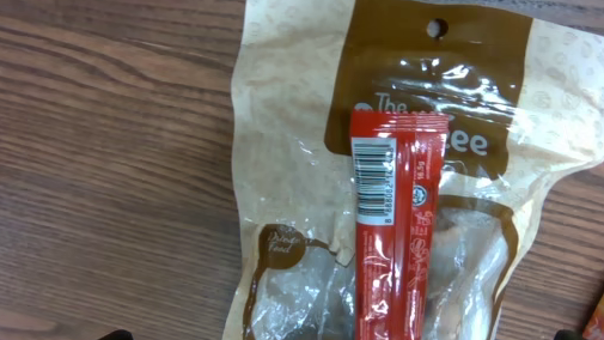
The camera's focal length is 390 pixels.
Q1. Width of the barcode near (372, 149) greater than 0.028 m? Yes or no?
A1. No.

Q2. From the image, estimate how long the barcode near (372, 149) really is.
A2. I make the barcode near (372, 149) about 0.032 m.

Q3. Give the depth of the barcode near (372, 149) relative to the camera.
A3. Maybe 0.138 m.

